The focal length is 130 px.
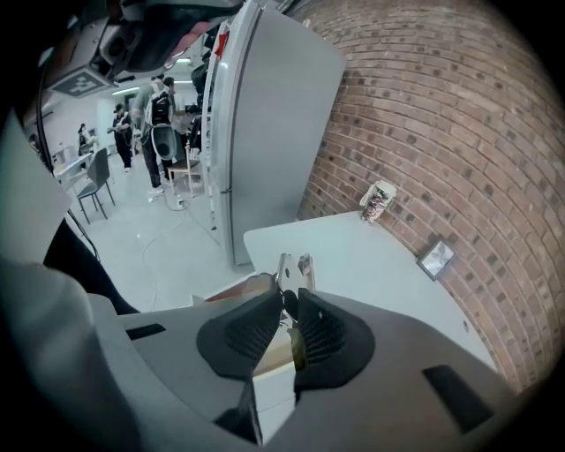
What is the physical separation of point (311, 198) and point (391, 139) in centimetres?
60.8

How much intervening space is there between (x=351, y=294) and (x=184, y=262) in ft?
4.055

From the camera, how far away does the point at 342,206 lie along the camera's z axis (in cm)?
73.0

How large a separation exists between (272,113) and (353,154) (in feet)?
1.452

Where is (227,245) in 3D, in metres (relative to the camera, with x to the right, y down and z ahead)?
(-0.397, 0.138, 0.816)

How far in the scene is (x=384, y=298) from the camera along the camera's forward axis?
10.41 inches

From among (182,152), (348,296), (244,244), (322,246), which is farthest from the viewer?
(182,152)

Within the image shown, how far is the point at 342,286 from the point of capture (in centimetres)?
27.5

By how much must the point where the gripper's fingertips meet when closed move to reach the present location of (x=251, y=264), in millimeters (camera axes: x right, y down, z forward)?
(-314, 292, 999)

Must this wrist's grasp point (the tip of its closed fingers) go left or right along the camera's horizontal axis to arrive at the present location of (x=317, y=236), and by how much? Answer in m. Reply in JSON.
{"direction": "right", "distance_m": 0.095}

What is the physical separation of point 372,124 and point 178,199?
84.26 inches

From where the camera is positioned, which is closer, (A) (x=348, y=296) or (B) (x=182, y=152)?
(A) (x=348, y=296)

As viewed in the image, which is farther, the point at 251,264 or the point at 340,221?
the point at 251,264

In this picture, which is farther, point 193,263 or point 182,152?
point 182,152

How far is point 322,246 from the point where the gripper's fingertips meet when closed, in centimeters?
27.7

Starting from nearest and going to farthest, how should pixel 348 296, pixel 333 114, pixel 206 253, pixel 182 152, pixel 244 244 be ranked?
1. pixel 348 296
2. pixel 333 114
3. pixel 244 244
4. pixel 206 253
5. pixel 182 152

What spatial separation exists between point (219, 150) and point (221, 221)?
37.7 centimetres

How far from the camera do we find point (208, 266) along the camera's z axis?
3.233ft

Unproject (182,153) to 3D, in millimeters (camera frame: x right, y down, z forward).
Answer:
(-1619, -1096, 1569)

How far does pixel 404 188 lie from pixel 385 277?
0.390 metres

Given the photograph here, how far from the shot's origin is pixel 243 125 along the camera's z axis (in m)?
0.437

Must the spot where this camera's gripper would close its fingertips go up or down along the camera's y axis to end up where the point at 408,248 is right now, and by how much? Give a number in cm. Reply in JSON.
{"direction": "down", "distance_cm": 5.2}

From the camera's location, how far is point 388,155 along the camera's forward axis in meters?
0.463

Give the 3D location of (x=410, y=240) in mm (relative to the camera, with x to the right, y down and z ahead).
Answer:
(529, 69, 456)

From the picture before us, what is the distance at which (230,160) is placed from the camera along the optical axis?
19.90 inches

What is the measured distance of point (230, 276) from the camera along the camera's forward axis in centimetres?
97.5

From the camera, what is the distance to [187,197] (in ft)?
5.175
